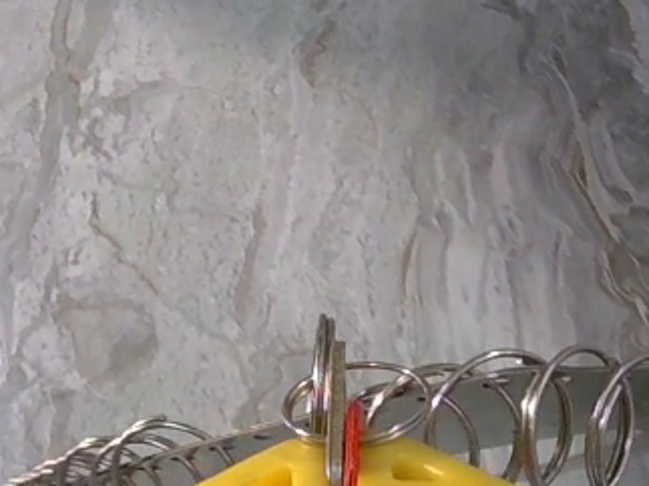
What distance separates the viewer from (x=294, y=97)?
0.314 m

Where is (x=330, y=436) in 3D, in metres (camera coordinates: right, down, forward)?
(0.001, 0.022, 0.090)

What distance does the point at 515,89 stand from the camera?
0.323 meters

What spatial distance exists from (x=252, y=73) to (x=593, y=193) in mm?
144

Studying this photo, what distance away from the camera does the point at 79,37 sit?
1.048ft

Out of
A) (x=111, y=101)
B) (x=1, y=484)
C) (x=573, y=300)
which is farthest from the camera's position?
(x=111, y=101)

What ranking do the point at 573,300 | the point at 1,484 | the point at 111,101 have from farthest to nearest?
the point at 111,101, the point at 573,300, the point at 1,484

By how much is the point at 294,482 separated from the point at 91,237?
21.8 cm

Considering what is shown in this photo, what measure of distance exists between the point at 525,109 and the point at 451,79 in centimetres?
3.3

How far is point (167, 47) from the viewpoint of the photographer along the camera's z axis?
0.320 meters

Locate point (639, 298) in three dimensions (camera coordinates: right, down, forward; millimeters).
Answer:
(116, 20, 289)

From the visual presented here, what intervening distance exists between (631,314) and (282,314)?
0.127 metres

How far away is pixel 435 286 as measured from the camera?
286mm

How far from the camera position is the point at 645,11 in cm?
34.5

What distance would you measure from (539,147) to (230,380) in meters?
0.151

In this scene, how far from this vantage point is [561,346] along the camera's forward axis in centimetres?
27.9

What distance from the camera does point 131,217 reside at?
0.946 feet

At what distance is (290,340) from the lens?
0.898 feet

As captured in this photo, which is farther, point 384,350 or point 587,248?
point 587,248

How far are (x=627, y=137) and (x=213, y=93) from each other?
0.555 feet

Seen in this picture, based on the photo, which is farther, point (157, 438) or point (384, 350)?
point (384, 350)

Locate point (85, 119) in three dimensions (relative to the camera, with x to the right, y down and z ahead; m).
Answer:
(-0.093, -0.048, 0.303)

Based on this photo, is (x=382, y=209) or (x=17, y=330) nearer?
(x=17, y=330)
